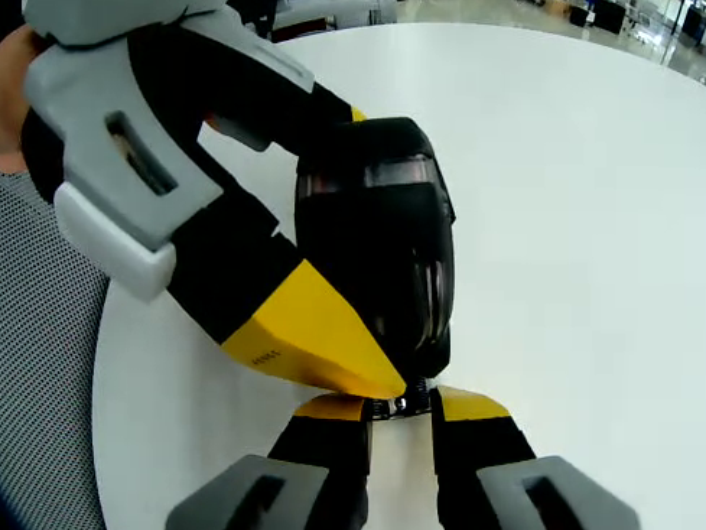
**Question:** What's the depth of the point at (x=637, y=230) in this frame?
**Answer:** approx. 0.140 m

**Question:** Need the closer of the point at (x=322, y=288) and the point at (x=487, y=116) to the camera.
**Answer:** the point at (x=322, y=288)

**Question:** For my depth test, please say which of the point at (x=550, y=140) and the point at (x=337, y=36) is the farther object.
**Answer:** the point at (x=337, y=36)

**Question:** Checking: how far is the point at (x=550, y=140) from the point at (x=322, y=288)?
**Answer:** approx. 0.223 m

